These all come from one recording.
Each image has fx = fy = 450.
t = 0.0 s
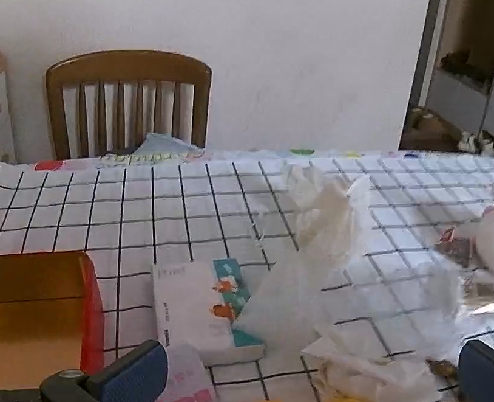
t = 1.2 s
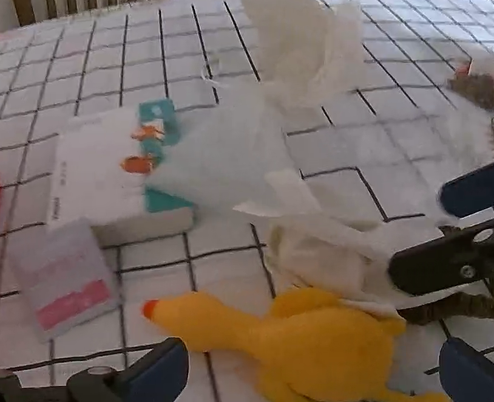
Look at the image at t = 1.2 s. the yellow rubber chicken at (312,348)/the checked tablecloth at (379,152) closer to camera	yellow rubber chicken
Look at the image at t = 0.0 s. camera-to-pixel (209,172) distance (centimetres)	62.6
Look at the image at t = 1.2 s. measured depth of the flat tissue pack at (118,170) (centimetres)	25.9
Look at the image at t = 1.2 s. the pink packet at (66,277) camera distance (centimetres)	21.2
